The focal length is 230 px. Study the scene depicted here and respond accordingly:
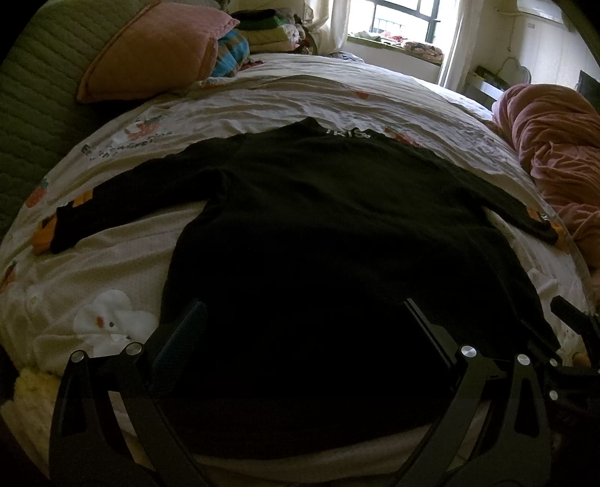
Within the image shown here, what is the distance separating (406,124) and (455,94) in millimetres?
1343

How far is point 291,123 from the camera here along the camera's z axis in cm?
41.6

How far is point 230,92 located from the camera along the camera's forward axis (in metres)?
0.53

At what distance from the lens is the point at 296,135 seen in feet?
1.22

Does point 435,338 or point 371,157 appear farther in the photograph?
point 371,157

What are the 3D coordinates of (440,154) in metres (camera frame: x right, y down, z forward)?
(0.307, -0.185, 0.414)

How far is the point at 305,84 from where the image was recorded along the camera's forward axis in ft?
1.84

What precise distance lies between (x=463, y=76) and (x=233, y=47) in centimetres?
294.1

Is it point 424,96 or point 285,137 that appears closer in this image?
point 285,137

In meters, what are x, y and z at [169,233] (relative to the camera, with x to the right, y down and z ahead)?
(-0.138, -0.006, 0.218)

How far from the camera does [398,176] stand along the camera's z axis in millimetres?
319

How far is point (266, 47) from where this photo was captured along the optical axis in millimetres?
1285

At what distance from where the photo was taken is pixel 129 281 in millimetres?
170

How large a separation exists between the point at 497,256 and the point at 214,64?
80.7 centimetres

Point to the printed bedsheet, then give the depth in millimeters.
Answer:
[240,108], 453 millimeters

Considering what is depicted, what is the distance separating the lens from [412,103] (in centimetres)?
64.7

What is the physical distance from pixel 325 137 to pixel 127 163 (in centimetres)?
35.3
